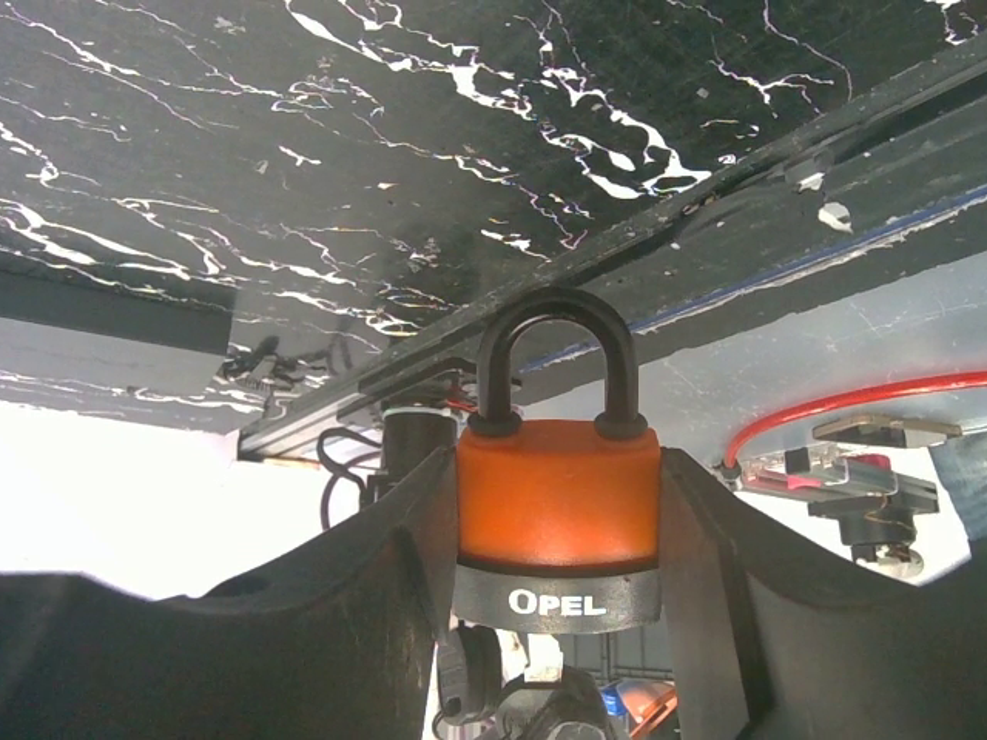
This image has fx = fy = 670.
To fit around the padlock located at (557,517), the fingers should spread 4.2 centimetres.
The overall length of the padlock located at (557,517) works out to 7.1 centimetres.
